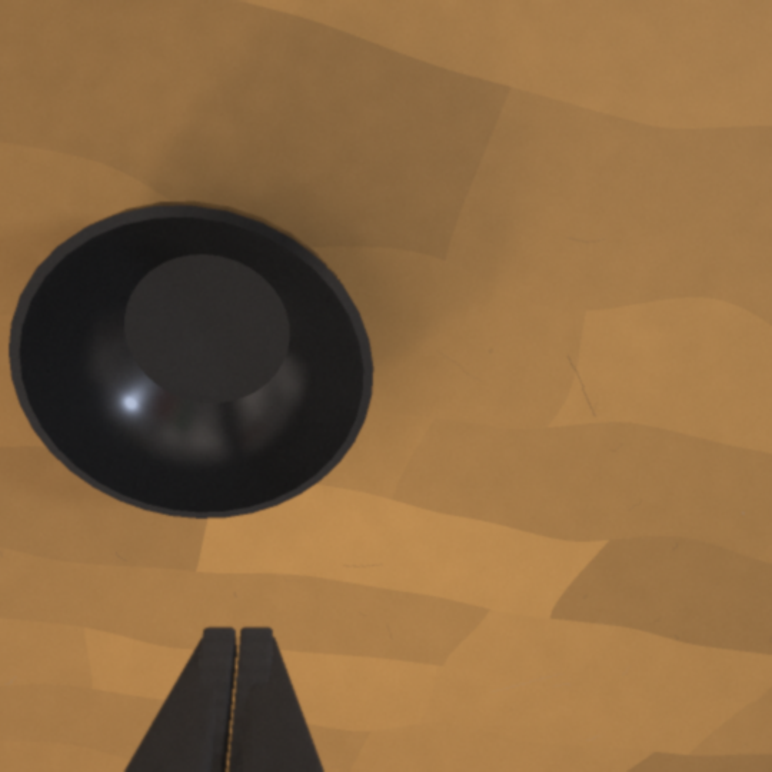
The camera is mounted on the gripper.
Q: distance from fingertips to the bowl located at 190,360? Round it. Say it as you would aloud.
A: Thirteen centimetres
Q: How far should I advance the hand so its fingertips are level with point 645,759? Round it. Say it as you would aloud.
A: Thirteen centimetres
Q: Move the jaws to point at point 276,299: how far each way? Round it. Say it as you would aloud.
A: Right: zero centimetres, then up: one centimetre
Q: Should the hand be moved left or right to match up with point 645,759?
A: Right
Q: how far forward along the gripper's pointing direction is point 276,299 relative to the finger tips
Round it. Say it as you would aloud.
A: Twelve centimetres
